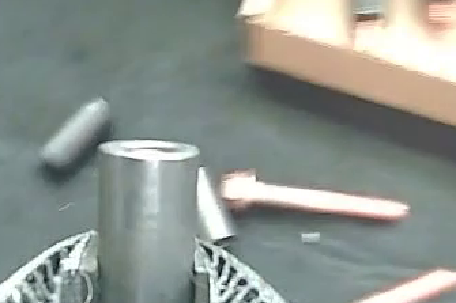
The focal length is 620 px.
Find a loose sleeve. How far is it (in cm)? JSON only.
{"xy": [75, 135], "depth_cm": 30.7}
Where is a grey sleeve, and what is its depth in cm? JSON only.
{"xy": [147, 207], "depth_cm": 11.5}
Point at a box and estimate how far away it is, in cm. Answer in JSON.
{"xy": [402, 80], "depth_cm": 27.8}
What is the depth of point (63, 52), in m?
0.349
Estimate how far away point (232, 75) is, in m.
0.322
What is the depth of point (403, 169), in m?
0.287
